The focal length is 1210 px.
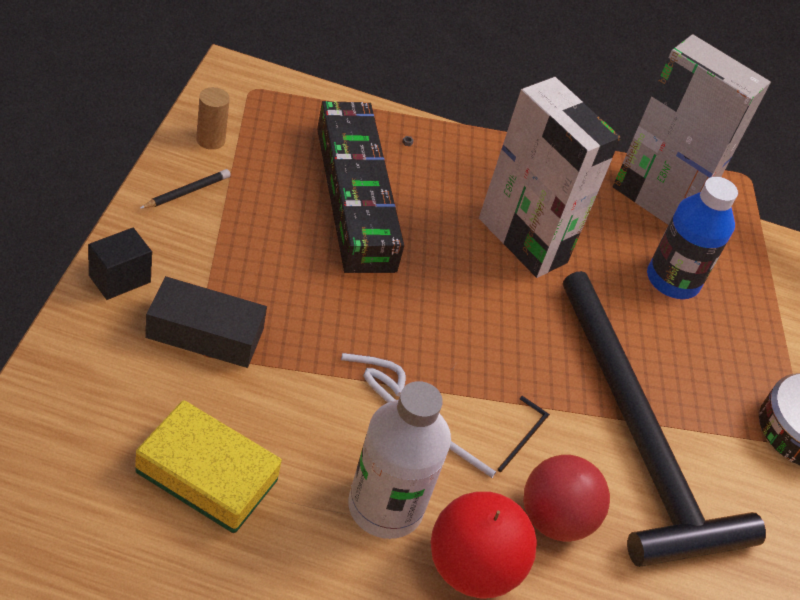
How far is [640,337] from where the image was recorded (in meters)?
1.112

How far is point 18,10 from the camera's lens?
7.626 ft

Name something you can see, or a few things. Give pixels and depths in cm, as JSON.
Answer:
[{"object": "hammer", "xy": [656, 453], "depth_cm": 99.7}]

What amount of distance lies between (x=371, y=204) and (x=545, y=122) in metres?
0.176

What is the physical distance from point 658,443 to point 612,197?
320mm

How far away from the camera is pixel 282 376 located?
1.009 m

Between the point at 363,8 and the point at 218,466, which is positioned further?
the point at 363,8

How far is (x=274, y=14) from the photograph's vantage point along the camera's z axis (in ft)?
8.081

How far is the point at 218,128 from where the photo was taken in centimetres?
115.3

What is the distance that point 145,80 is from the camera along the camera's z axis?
2260mm

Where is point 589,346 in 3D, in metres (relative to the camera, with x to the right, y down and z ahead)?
(0.171, 0.042, 1.093)

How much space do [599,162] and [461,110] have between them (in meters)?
1.352

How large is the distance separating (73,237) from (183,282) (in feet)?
3.376

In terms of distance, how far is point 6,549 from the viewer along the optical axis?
2.837 ft

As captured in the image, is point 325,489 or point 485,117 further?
point 485,117

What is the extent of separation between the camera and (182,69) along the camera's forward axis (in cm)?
230.0

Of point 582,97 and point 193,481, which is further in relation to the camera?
point 582,97

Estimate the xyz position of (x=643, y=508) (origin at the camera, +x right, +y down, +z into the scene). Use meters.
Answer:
(0.199, 0.170, 0.989)
